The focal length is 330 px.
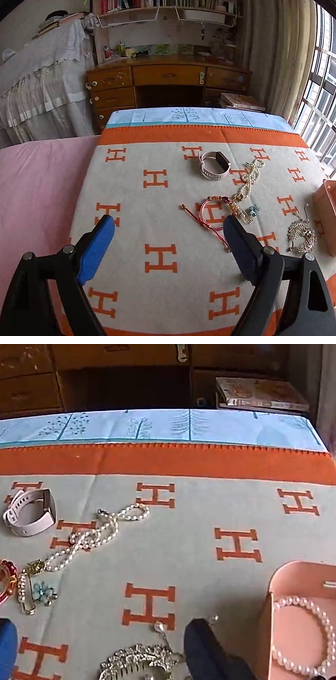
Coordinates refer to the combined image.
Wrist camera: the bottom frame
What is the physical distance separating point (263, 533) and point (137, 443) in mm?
232

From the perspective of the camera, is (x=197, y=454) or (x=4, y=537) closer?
(x=4, y=537)

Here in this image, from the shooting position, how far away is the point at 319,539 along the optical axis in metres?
0.337

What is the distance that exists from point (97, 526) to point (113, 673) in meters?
0.169

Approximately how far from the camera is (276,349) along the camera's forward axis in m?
0.983

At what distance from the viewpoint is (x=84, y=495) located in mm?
395

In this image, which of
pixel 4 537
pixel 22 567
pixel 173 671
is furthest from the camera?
pixel 4 537

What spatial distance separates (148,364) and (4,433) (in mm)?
692

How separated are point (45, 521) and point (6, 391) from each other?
1.088m

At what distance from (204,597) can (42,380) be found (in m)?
1.143

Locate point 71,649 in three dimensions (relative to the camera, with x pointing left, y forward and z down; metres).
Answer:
(0.077, 0.249, 0.114)

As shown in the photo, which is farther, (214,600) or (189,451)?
(189,451)

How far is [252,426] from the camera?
0.518 metres

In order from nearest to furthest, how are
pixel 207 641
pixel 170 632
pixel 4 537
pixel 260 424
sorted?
pixel 207 641 < pixel 170 632 < pixel 4 537 < pixel 260 424

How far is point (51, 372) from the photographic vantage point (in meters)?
1.109

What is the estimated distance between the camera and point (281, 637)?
9.89 inches

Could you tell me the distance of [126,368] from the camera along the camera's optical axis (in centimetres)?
119.6

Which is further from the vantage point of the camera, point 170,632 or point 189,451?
point 189,451

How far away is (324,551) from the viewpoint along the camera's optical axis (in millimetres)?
324

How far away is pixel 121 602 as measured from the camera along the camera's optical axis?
28.4 centimetres

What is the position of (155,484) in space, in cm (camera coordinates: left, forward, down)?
(1.5, 40.6, -3.4)

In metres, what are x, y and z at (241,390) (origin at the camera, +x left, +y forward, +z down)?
(-0.218, 0.879, -0.342)

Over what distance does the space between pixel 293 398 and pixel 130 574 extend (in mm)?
776
